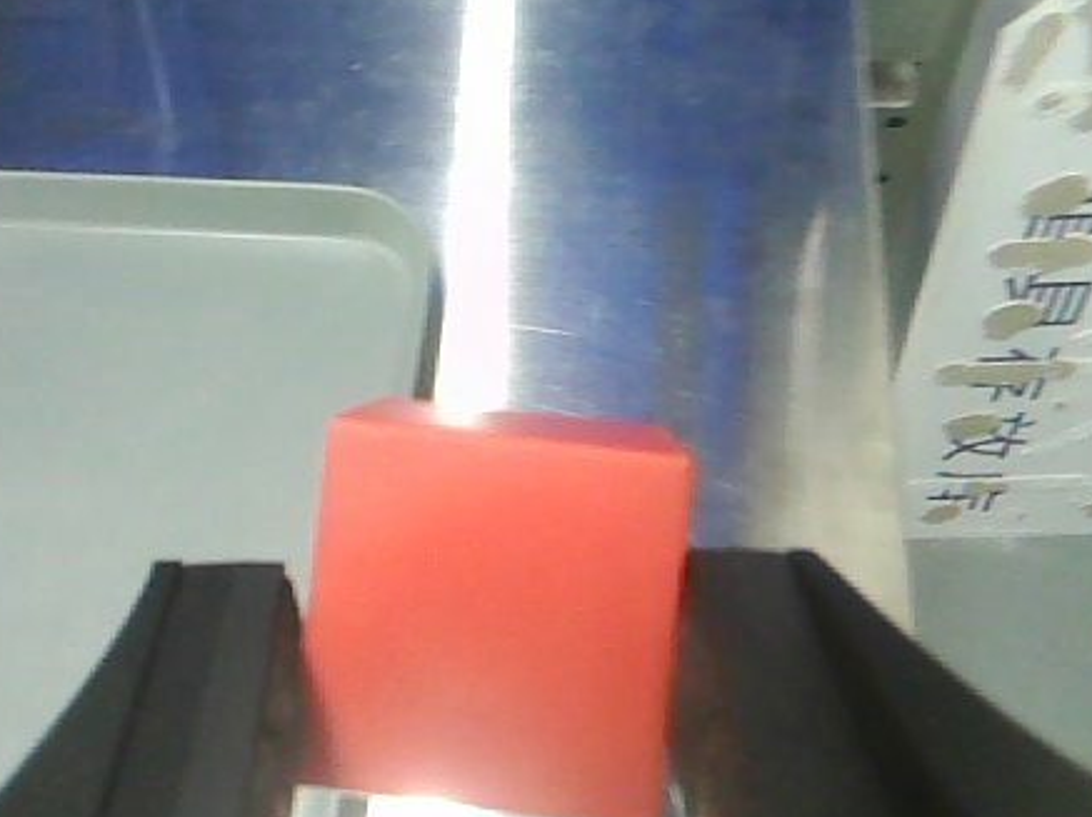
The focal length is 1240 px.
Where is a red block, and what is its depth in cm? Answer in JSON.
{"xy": [491, 623], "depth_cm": 10.4}
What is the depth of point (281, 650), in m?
0.10
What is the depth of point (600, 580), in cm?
10.4
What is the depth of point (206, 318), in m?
0.38
